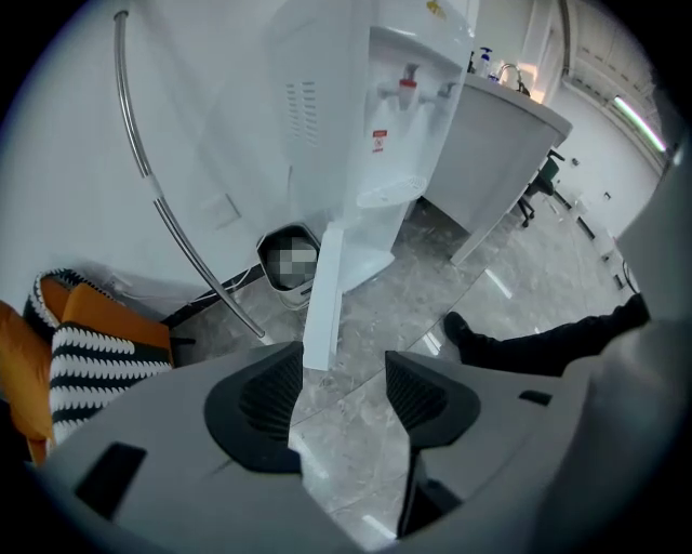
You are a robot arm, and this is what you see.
Less than 40 cm between the lens and point (416, 302)?
Answer:
no
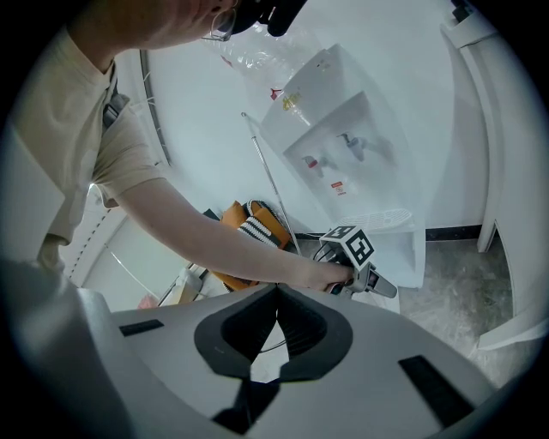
Less than 50 cm between the lens and point (358, 180)?
Answer:
yes
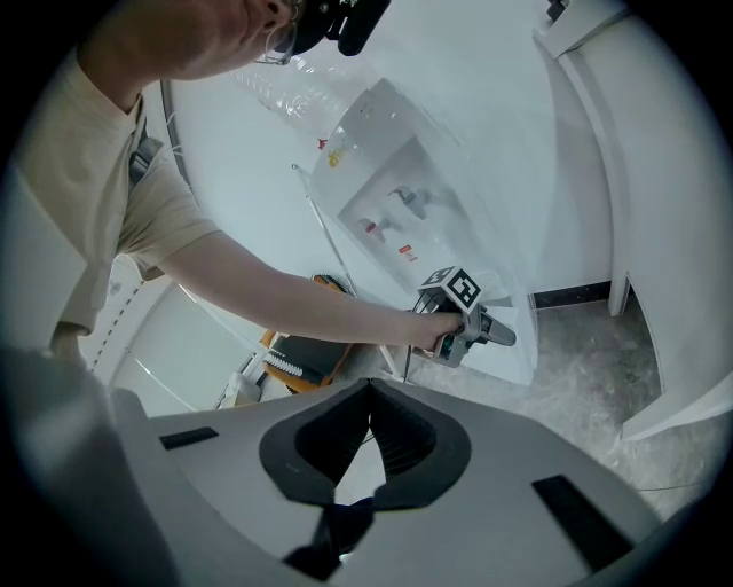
Less than 10 cm between the lens and point (446, 174)?
Answer:
no
